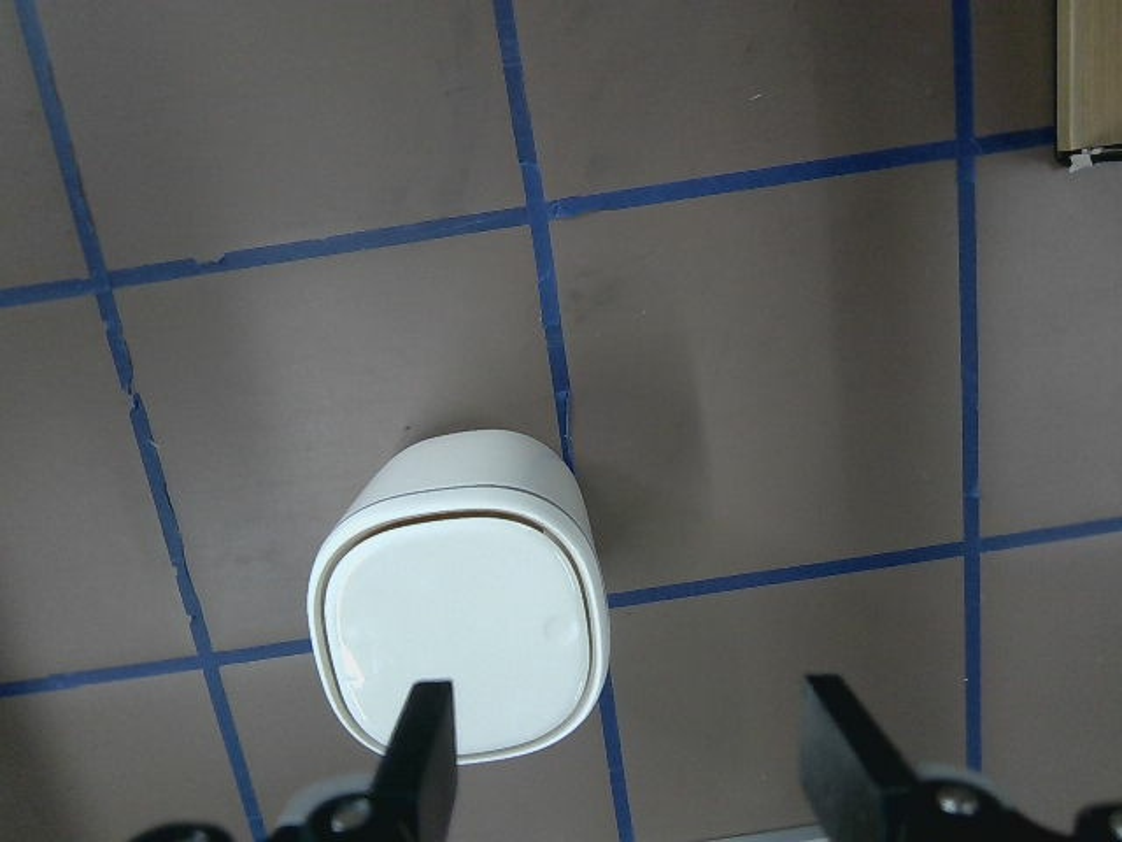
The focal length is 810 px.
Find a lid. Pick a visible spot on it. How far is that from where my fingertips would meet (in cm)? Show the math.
Where the fingertips would meet: at (626, 720), depth ≈ 16.0 cm
Lid: at (468, 600), depth ≈ 35.3 cm
Ahead = object depth - fingertip depth = 35.3 - 16.0 = 19.3 cm
Right of the fingertips ≈ -5.6 cm
Down from the fingertips ≈ 2.1 cm
Straight-line distance = sqrt(ahead^2 + right^2 + down^2) = sqrt(19.3^2 + (-5.6)^2 + 2.1^2) = 20.2 cm
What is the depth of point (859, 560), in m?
0.504
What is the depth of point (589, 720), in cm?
52.7
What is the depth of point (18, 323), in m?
0.446
